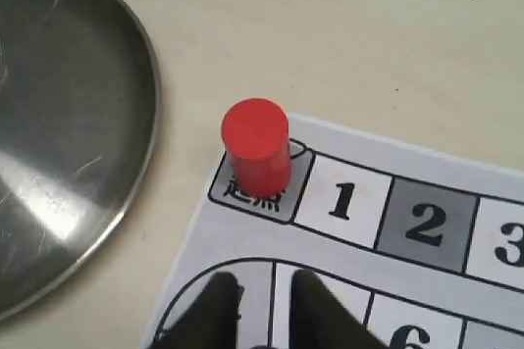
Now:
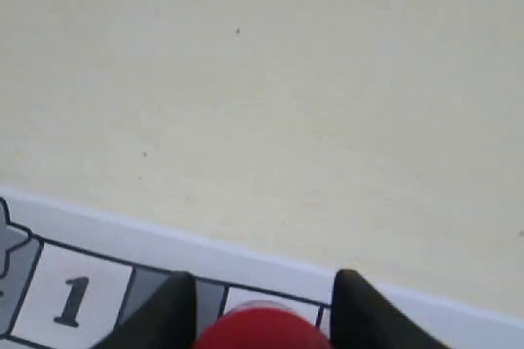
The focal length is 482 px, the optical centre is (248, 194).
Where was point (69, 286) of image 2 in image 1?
[339, 189]
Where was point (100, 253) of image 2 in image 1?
[363, 164]
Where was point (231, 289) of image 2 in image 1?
[482, 200]
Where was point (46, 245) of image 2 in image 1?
[318, 156]
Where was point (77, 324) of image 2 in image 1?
[347, 218]
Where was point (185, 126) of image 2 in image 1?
[431, 69]
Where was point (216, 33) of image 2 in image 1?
out of view
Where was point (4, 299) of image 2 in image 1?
[286, 195]
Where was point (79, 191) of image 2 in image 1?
[343, 117]
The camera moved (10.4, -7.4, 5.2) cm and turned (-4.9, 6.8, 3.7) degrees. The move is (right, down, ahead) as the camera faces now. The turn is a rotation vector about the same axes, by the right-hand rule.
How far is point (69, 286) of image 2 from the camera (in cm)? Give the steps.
In image 1: (339, 189)
Lens distortion: small
Corrected for the turn = (339, 189) rotated by (4.9, -6.8, -3.7) degrees = (279, 144)
Shift in x = 279 - 69 = 210 px
Pixels from centre = 279 - 248 = 31 px
Depth = (focal length * move right - pixels from centre * move ahead) / shift = (482 * 10.4 - 31 * 5.2) / 210 = (5012.8 - 161.2) / 210 = 4851.6 / 210 = 23.1 cm
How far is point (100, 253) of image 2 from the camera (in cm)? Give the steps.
In image 1: (363, 164)
Lens distortion: small
Corrected for the turn = (363, 164) rotated by (4.9, -6.8, -3.7) degrees = (301, 118)
Shift in x = 301 - 100 = 201 px
Pixels from centre = 301 - 248 = 53 px
Depth = (focal length * move right - pixels from centre * move ahead) / shift = (482 * 10.4 - 53 * 5.2) / 201 = (5012.8 - 275.6) / 201 = 4737.2 / 201 = 23.6 cm
